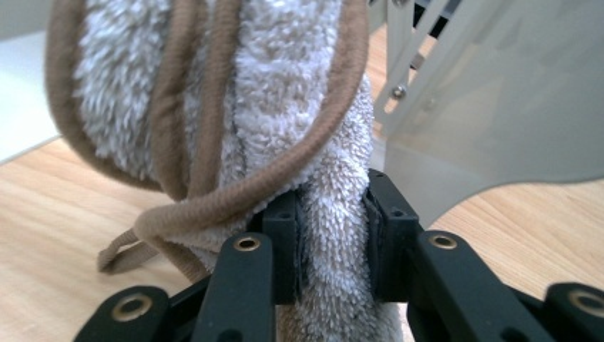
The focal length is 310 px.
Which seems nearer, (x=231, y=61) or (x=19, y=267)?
(x=231, y=61)

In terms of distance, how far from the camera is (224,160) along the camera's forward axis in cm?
8.1

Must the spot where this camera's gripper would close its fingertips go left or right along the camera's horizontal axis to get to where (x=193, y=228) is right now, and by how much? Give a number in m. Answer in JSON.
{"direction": "left", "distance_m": 0.037}

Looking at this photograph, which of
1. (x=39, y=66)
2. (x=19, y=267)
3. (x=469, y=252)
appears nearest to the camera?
(x=469, y=252)

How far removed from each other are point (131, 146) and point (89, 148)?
0.013 metres

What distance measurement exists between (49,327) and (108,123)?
0.293 ft

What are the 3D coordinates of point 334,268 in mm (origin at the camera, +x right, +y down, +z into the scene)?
(8, 24, 77)

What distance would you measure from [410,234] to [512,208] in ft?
0.699

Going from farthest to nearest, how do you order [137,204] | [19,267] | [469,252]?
1. [137,204]
2. [19,267]
3. [469,252]

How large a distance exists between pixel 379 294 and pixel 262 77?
0.204 ft

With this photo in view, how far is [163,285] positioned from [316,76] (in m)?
0.114

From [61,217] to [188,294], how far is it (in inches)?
4.55

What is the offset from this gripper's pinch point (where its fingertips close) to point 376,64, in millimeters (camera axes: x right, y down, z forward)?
(67, -114, 200)

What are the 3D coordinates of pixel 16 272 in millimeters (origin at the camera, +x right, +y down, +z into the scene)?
(-115, 41, 124)

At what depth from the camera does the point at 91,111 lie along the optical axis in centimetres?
7.7

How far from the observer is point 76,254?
13.4 centimetres

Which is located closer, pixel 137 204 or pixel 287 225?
pixel 287 225

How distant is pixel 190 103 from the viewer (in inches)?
3.12

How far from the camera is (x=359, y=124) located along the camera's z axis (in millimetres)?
85

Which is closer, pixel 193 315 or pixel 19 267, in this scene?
pixel 193 315

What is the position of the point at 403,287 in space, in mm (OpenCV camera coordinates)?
(25, 28, 75)

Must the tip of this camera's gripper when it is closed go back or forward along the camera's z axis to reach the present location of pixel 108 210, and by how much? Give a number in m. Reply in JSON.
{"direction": "forward", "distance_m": 0.037}

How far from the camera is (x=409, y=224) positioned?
0.071 metres

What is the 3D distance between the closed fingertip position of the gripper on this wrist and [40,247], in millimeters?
125

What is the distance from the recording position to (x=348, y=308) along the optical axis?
7.6 cm

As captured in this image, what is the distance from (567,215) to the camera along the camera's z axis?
25.0 cm

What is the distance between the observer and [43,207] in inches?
5.59
